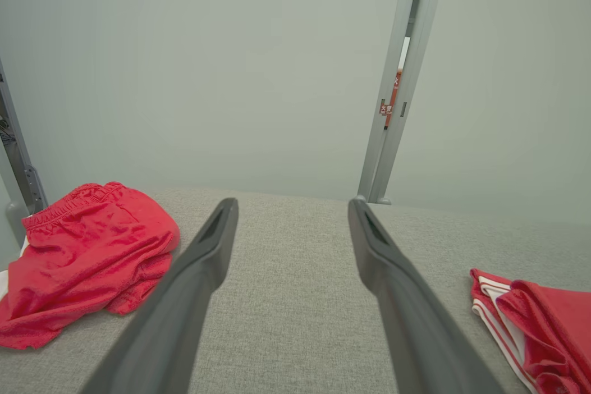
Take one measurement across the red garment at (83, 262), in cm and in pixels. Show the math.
True size ≈ 19.6 cm
Endpoints: (32, 346), (130, 188)
Size in pixels = √((130 - 32)² + (346 - 188)²) = 186 px
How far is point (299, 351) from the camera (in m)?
0.217
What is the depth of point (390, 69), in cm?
62.4
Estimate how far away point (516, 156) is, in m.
0.689
